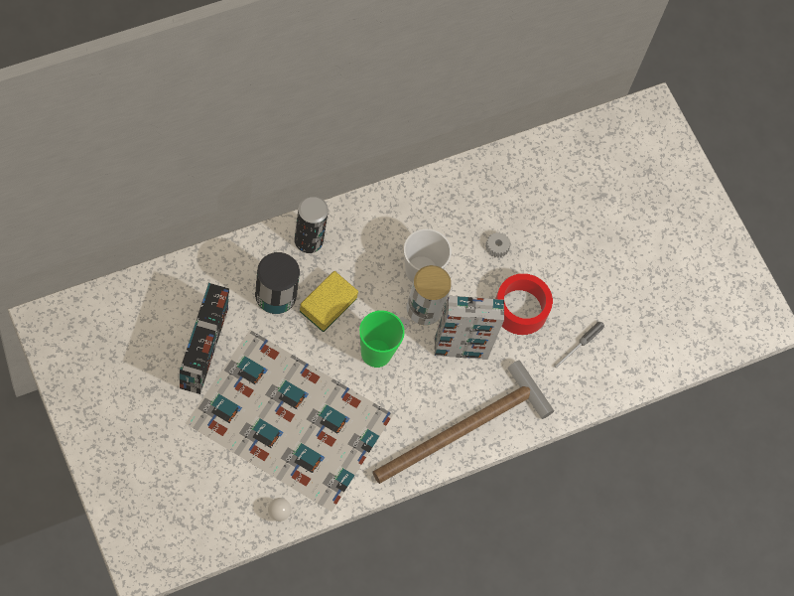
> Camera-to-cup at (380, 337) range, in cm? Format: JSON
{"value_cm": 324}
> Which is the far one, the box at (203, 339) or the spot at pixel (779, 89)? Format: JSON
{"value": "spot at pixel (779, 89)"}
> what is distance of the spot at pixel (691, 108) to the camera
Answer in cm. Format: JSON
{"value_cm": 428}
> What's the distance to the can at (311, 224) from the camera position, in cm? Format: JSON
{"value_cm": 319}
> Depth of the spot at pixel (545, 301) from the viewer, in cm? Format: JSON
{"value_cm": 327}
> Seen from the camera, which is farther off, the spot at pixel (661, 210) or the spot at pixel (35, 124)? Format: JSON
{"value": "spot at pixel (661, 210)"}
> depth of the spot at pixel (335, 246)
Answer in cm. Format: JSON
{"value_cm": 331}
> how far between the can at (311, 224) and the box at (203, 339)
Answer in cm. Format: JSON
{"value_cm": 28}
